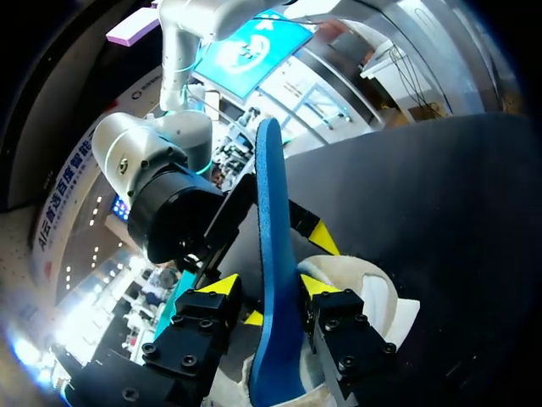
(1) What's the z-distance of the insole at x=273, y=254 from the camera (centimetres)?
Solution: About 8.4 centimetres.
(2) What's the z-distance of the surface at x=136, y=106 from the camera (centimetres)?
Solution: About 428.7 centimetres.
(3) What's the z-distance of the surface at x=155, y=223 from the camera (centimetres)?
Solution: About 9.1 centimetres.
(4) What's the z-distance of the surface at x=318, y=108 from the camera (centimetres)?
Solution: About 276.3 centimetres.
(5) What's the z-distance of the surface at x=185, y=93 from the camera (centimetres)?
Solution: About 45.2 centimetres.
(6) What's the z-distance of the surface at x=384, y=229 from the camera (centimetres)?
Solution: About 20.3 centimetres.
